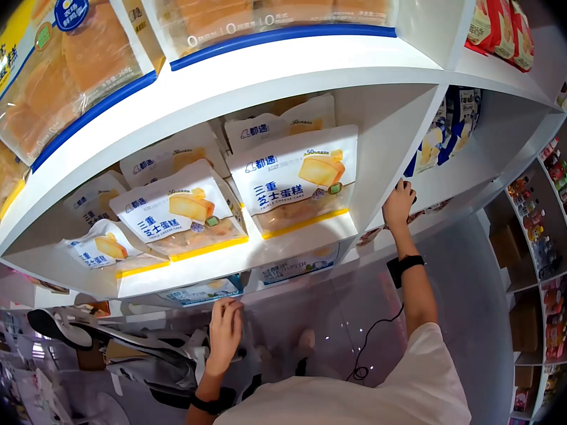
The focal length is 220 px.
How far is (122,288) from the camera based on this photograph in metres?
0.473

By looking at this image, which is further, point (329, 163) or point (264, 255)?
point (264, 255)

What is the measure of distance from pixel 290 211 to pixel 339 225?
0.434 ft

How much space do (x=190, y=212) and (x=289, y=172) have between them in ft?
0.646

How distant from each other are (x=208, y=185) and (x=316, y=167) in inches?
7.31

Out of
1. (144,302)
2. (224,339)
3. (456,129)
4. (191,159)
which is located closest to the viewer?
(224,339)

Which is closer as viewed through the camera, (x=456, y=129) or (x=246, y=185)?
(x=246, y=185)

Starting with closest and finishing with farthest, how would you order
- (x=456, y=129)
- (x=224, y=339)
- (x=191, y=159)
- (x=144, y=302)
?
1. (x=224, y=339)
2. (x=191, y=159)
3. (x=456, y=129)
4. (x=144, y=302)

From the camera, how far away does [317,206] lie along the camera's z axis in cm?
46.3

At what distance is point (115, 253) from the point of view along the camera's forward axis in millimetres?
370

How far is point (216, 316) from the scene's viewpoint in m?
0.368

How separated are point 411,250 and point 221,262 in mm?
427

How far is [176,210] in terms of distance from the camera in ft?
1.224

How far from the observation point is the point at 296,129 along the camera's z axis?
40.3 cm

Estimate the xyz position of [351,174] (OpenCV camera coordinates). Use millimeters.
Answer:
(131, -74, 400)

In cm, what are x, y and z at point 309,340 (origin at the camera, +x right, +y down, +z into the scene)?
(16.4, 80.0, 118.5)

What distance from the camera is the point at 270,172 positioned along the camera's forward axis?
35.8cm

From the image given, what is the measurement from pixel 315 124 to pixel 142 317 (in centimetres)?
170.0

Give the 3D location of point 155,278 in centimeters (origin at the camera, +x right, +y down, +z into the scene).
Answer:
(-33.6, 17.4, 48.5)

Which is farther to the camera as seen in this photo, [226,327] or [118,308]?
[118,308]

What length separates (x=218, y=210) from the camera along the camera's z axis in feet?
1.296

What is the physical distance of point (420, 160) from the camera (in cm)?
48.5

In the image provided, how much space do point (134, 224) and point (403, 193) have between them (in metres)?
0.608
